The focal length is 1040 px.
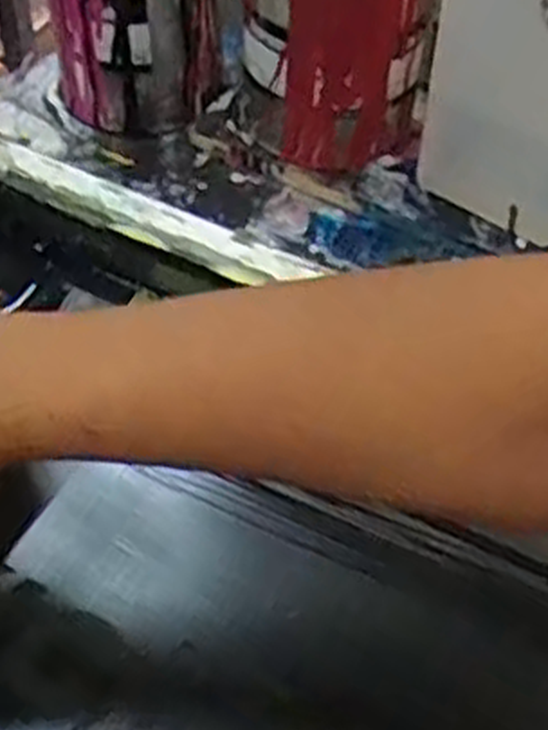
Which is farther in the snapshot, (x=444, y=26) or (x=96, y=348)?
(x=444, y=26)

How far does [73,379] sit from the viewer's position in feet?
1.149

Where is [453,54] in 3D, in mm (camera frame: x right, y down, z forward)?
(94, -163, 540)

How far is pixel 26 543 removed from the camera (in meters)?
0.480

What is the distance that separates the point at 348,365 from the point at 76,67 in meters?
0.417

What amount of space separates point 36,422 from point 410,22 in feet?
1.145

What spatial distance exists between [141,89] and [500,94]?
0.782 ft

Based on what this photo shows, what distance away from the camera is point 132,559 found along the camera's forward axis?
1.553 feet

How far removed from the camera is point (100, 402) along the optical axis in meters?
0.348

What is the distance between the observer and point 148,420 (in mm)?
345

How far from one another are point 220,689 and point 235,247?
0.227 m

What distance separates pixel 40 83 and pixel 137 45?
108 mm

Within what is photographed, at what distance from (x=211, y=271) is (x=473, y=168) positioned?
6.59 inches

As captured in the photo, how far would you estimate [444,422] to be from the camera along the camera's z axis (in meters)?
0.311

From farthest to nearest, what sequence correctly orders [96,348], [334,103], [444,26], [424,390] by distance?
[334,103], [444,26], [96,348], [424,390]

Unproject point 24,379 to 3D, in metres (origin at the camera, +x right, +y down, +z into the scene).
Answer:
(-0.084, 0.005, 0.356)

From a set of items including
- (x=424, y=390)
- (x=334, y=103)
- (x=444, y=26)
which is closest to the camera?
(x=424, y=390)

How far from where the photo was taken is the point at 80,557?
18.83 inches

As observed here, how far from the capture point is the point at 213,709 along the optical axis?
0.425 m

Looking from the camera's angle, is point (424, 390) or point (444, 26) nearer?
point (424, 390)

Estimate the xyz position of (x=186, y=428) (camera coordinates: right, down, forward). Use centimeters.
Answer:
(-2.8, 2.1, 34.2)

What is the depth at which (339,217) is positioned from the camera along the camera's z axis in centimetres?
63.2

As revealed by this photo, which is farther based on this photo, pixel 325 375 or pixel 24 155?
pixel 24 155
